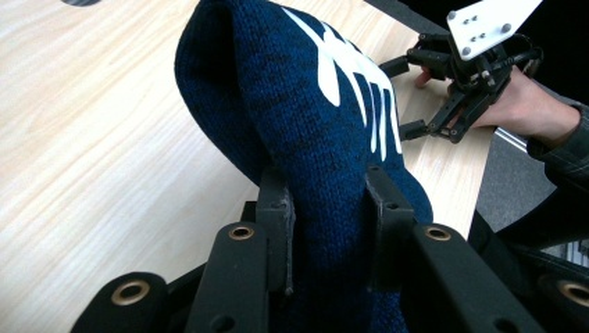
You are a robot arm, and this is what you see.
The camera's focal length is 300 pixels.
the spot at pixel (304,163) camera range (mm): 84
the spot at pixel (60,231) observed depth (mm): 243
the spot at pixel (18,228) z-depth (mm): 238
depth at the spot at pixel (236,261) (mm): 61
more distant: the spot at pixel (85,300) or the spot at pixel (177,132): spot at pixel (177,132)
